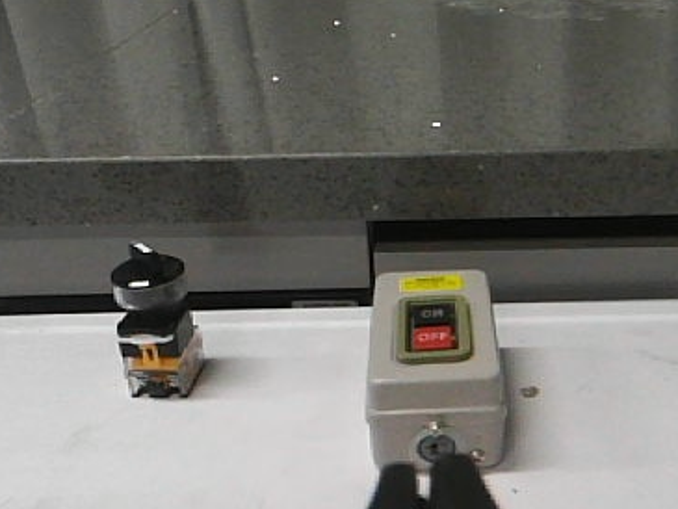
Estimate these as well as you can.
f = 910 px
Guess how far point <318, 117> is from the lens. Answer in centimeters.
56.7
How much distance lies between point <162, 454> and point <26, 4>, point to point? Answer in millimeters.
686
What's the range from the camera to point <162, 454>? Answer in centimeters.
42.8
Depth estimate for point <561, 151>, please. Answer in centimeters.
48.5
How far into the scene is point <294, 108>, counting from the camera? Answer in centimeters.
58.7
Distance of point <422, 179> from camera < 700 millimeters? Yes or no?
yes
